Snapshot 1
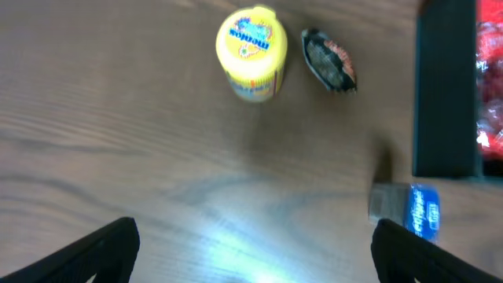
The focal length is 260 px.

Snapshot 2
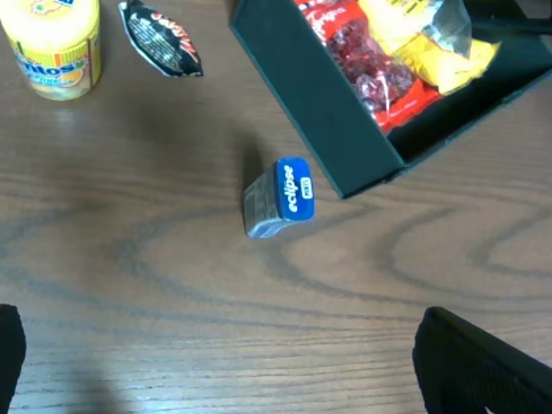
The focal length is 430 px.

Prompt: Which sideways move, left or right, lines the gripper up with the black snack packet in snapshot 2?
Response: Left

